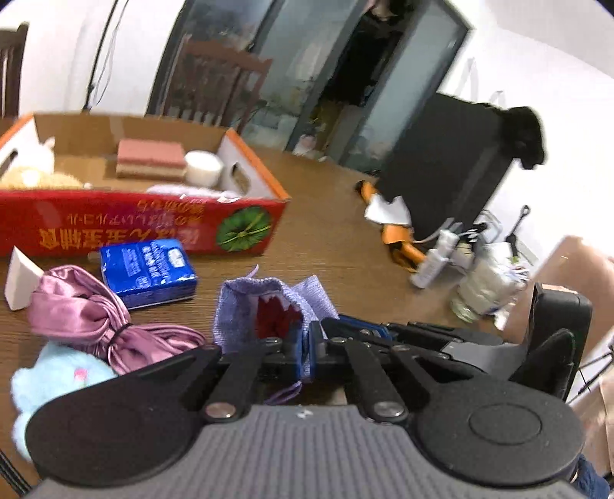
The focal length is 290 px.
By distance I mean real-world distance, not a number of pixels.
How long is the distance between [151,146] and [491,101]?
2.94 metres

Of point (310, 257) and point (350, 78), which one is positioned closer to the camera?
point (310, 257)

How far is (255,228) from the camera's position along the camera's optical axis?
11.15 inches

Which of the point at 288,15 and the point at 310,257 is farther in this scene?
the point at 288,15

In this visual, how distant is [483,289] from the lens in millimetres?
395

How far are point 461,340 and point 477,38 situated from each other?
10.475 ft

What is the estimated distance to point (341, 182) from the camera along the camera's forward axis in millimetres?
668

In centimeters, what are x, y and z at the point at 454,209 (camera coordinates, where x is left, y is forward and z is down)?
(-30.0, 52.1, -9.5)

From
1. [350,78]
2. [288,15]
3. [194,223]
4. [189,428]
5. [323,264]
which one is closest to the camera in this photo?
[189,428]

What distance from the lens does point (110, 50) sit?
3.316 feet

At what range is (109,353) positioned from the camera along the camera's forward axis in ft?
0.42

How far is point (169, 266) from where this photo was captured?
0.21 metres

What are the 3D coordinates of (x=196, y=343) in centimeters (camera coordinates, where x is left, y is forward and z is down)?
(6.7, 15.9, 5.3)

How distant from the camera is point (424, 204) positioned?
570mm

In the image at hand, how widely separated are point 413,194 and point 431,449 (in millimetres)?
624

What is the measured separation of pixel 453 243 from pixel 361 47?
2843mm

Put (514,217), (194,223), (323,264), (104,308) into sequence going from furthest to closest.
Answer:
1. (514,217)
2. (323,264)
3. (194,223)
4. (104,308)

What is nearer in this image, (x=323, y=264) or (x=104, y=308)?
(x=104, y=308)

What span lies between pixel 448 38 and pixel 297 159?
258.4 cm

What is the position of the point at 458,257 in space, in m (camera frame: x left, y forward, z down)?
(-0.344, 0.588, 0.002)

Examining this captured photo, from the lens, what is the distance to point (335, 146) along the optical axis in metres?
2.58

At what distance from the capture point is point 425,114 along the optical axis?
599 millimetres

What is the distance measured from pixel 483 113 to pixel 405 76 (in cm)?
213.6
